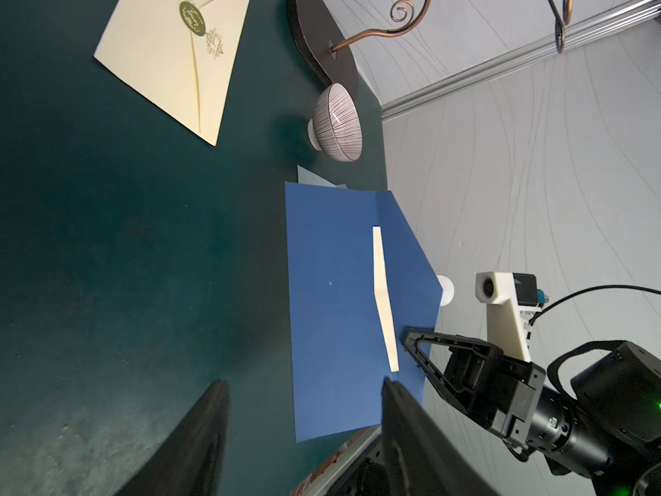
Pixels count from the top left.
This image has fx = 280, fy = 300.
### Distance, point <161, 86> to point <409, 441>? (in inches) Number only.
11.6

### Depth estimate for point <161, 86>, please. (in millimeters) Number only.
232

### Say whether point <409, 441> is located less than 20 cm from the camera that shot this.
yes

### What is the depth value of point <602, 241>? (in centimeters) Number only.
57.8

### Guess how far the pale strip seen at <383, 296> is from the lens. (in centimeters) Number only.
29.2

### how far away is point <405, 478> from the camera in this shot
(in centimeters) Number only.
8.1

